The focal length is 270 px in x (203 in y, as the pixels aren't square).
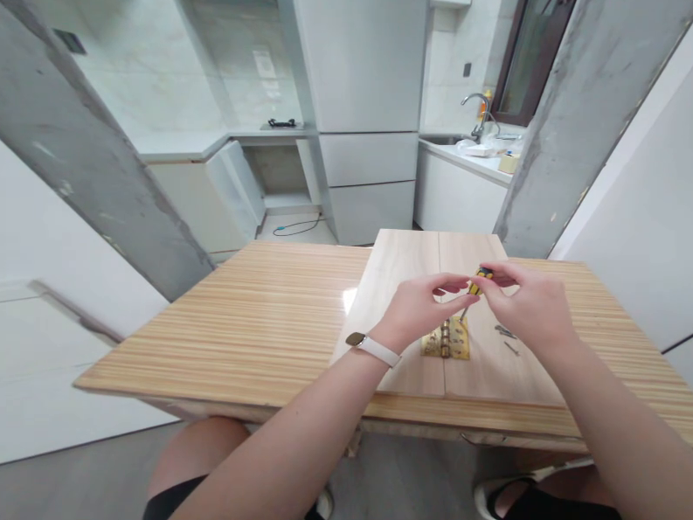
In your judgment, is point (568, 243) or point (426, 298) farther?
point (568, 243)

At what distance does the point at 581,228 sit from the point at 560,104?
1.266ft

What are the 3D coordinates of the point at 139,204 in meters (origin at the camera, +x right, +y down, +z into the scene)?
(-0.375, -0.137, 0.617)

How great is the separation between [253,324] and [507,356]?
42.5 cm

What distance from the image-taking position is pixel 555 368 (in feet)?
0.719

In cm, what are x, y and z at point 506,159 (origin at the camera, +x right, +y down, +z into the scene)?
(59.8, -49.9, 92.7)

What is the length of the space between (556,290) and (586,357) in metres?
0.085

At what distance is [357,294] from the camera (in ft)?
1.760

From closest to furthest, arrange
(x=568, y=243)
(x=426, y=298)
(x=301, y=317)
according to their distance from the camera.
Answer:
(x=426, y=298) → (x=301, y=317) → (x=568, y=243)

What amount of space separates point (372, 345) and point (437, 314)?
90 millimetres

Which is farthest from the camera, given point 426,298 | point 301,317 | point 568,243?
point 568,243

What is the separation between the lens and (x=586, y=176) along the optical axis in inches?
20.37

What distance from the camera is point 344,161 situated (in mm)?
1512

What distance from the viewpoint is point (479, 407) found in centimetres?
32.6

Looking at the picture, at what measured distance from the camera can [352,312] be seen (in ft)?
1.642

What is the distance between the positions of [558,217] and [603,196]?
0.370 feet

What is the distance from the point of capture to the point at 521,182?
2.362 ft

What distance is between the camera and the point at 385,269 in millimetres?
597

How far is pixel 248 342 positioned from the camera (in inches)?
19.25

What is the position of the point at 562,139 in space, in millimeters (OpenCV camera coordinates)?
(505, -379, 556)

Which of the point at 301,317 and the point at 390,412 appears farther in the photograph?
the point at 301,317

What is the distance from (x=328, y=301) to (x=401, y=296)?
0.224 metres
